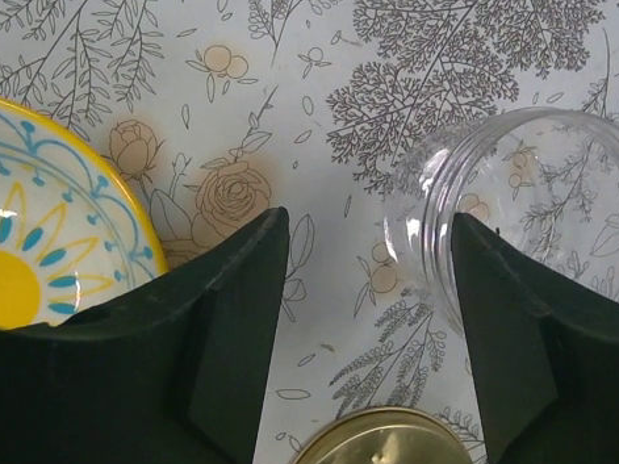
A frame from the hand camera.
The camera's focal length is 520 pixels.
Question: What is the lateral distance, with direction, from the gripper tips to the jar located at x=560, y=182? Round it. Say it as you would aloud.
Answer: right: three inches

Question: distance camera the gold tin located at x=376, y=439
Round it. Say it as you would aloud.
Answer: eight inches

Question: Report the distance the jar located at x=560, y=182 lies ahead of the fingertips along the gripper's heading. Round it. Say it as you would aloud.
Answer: two inches

